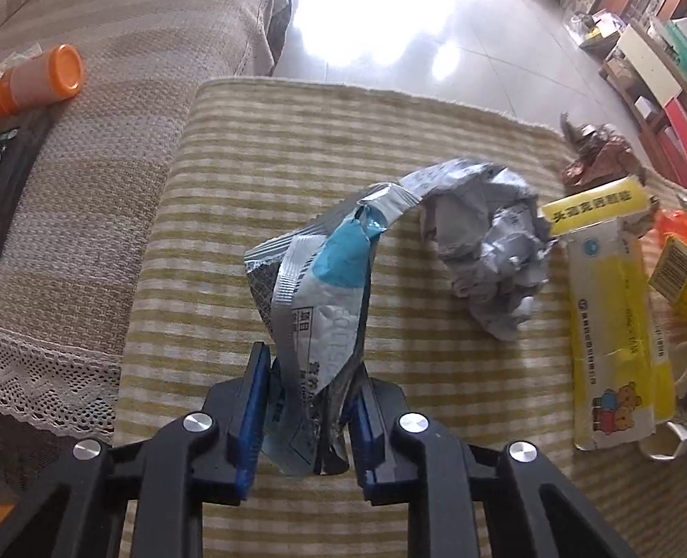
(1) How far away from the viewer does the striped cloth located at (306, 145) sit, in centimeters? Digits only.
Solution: 19.3
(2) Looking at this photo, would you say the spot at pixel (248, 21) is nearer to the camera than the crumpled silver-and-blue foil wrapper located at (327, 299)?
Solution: No.
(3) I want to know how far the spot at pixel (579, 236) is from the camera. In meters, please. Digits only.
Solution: 0.172
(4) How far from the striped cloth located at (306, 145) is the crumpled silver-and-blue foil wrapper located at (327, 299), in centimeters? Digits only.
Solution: 12.9
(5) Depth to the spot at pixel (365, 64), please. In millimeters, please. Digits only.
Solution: 936
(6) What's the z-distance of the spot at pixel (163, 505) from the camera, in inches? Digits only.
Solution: 2.0
